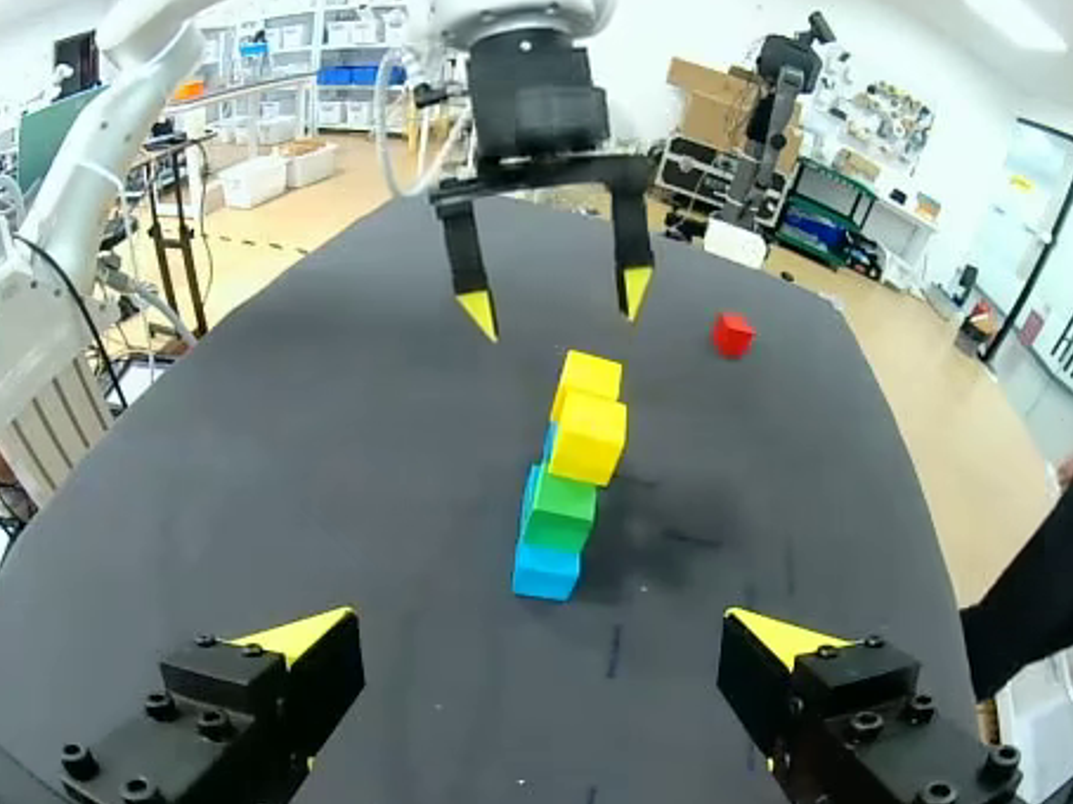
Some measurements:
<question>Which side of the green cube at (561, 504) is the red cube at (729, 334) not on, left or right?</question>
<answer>left</answer>
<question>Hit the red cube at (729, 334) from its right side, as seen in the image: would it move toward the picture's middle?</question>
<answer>yes</answer>
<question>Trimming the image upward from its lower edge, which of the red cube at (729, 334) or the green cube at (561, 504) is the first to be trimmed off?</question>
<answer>the green cube</answer>
